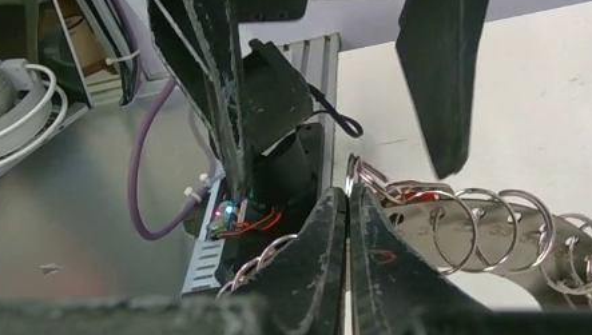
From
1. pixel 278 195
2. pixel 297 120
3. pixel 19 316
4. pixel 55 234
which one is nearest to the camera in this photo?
pixel 19 316

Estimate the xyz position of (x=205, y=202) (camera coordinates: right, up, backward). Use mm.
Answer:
(-89, -34, -596)

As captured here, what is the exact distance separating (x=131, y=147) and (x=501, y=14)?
51.5 centimetres

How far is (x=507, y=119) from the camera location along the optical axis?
1.781 feet

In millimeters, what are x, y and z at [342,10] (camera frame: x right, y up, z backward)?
(65, 214, -768)

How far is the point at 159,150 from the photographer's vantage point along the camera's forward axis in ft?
2.257

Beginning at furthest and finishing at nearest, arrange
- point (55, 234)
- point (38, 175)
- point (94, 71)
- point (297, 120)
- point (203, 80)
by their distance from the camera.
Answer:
1. point (94, 71)
2. point (38, 175)
3. point (55, 234)
4. point (297, 120)
5. point (203, 80)

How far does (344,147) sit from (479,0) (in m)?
0.422

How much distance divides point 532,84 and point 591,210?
0.607 feet

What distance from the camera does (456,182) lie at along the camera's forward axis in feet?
1.641

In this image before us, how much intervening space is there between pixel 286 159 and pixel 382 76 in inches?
7.91

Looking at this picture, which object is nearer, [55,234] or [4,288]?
[4,288]

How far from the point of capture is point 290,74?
0.468 metres

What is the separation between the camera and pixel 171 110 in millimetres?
751

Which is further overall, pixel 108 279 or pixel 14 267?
pixel 14 267

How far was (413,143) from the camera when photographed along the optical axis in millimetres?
557

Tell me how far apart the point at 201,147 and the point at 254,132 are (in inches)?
8.01

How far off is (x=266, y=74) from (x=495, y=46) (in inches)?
12.73

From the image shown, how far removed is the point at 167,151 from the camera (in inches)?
26.76

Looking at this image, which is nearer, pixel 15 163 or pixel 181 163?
pixel 181 163

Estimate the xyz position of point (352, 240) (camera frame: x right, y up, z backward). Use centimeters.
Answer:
(1.1, -1.4, -11.0)

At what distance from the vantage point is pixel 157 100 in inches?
29.52

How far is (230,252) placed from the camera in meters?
0.519
